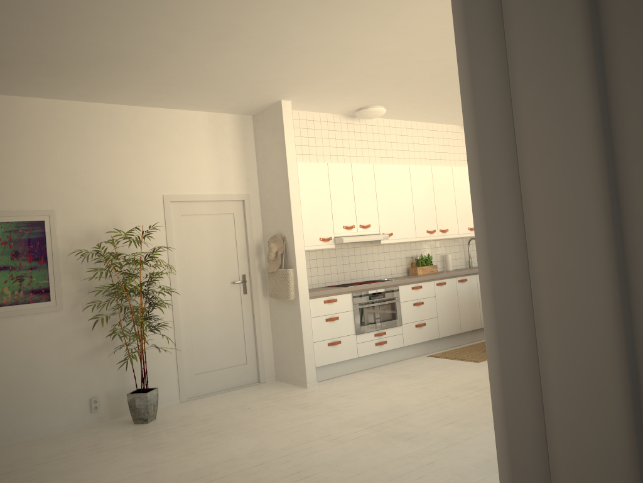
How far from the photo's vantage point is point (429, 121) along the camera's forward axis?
724 centimetres

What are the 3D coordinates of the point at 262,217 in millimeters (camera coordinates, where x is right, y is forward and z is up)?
(-648, 6079, 219)

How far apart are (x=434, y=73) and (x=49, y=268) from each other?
12.7ft

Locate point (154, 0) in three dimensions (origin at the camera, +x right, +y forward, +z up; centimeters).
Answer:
(-100, 332, 141)

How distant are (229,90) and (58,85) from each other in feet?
4.73

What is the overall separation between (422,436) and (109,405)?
113 inches

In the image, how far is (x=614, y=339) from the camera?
17.3 inches

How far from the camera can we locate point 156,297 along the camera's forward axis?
4.93 meters

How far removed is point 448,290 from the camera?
6.93 meters

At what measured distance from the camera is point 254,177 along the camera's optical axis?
6.08 meters

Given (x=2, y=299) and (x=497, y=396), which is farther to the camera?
(x=2, y=299)

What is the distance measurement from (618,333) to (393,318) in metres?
5.99

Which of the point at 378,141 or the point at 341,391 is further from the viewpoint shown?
the point at 378,141

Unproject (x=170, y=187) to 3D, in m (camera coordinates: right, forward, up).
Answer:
(-1.50, 5.52, 0.49)

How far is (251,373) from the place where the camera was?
5.91 m

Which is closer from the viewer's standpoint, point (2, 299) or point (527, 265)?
point (527, 265)

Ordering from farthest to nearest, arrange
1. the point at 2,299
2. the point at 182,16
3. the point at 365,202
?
the point at 365,202 > the point at 2,299 > the point at 182,16

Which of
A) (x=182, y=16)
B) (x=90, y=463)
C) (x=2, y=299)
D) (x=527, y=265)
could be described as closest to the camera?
(x=527, y=265)

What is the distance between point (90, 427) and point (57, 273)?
4.47 ft

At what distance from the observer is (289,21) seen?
378 centimetres

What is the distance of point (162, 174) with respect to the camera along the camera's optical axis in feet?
18.0

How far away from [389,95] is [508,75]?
544 centimetres

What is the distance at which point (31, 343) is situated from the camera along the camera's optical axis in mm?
4698
